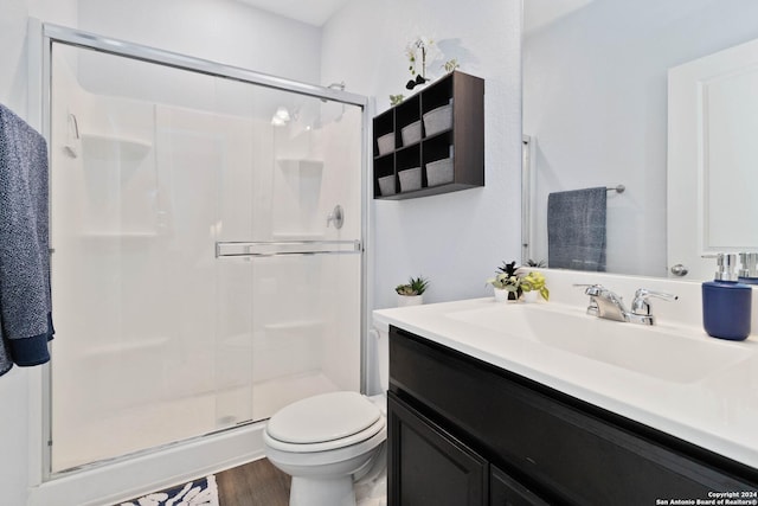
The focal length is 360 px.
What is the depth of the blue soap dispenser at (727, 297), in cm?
74.3
